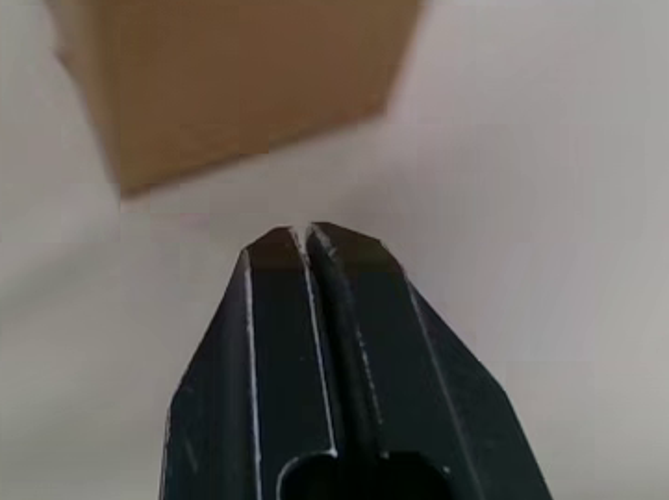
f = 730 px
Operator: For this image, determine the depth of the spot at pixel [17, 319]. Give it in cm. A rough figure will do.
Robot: 14 centimetres
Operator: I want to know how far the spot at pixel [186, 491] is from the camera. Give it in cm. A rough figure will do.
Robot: 6 centimetres
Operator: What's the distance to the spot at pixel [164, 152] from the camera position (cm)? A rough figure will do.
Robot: 14 centimetres
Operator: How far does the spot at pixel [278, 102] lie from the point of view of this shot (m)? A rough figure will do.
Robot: 0.15 metres
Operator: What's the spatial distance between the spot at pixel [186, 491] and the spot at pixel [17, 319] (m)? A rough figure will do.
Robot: 0.09 metres
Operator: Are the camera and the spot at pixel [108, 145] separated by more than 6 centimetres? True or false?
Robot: true
